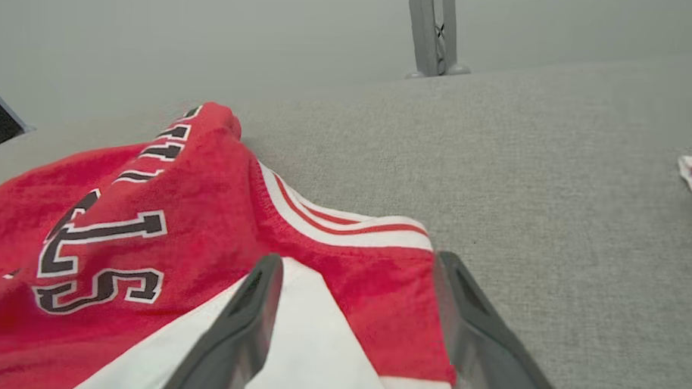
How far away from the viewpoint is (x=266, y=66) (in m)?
0.66

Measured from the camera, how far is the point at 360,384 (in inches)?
5.31

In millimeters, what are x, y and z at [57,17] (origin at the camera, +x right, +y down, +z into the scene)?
(-521, -321, 668)

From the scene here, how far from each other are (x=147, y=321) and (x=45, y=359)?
0.05m

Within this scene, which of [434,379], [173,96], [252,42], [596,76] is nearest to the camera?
[434,379]

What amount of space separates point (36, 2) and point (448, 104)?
2.546ft

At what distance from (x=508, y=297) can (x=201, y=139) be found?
165mm

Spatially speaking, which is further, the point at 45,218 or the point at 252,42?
the point at 252,42

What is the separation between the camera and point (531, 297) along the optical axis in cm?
15.8

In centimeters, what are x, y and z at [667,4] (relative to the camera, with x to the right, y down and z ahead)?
(41.9, -24.9, 46.8)

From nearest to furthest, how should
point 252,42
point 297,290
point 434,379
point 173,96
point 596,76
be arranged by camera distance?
point 434,379, point 297,290, point 596,76, point 252,42, point 173,96

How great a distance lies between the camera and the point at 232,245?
17.5cm

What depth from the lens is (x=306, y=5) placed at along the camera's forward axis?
57.5 cm

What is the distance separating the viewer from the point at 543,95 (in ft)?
0.91

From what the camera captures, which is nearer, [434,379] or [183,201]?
[434,379]

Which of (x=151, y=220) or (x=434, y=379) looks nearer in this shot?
(x=434, y=379)

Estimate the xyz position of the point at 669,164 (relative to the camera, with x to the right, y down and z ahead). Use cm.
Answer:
(17.6, -1.6, 19.7)

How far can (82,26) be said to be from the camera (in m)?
0.67

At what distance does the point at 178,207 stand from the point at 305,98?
0.22 m

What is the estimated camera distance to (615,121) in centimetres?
23.6

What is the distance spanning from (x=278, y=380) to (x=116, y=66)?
77.9 centimetres

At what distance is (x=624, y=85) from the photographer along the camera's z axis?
0.882 ft

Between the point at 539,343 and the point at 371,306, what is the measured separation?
6.7cm
